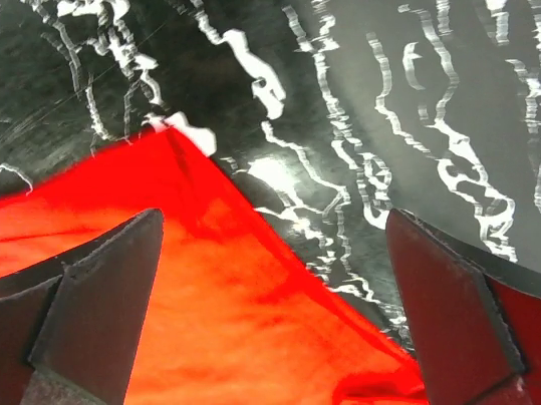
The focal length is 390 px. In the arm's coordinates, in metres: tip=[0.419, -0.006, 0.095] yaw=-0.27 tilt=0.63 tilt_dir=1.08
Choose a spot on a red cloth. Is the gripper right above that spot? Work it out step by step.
Red cloth: pixel (244, 329)
Where the gripper would land: (252, 166)
Gap right in the image ≈ -0.007 m
Gap up in the image ≈ -0.112 m
Image right, in the arm's axes = (cos(yaw), sin(yaw)) = (cos(-0.27), sin(-0.27)) = (0.964, -0.267)
Image up, in the arm's axes = (-sin(yaw), cos(yaw)) = (0.267, 0.964)
Move = gap right * image right + gap up * image up = -0.007 * (0.964, -0.267) + (-0.112) * (0.267, 0.964) = (-0.037, -0.106) m
Target = tip + move = (0.419, -0.006) + (-0.037, -0.106) = (0.382, -0.112) m
Distance to move = sqrt((-0.037)^2 + (-0.106)^2) = 0.112 m
Lined up (within 0.02 m)? 0.112 >= 0.02, so no
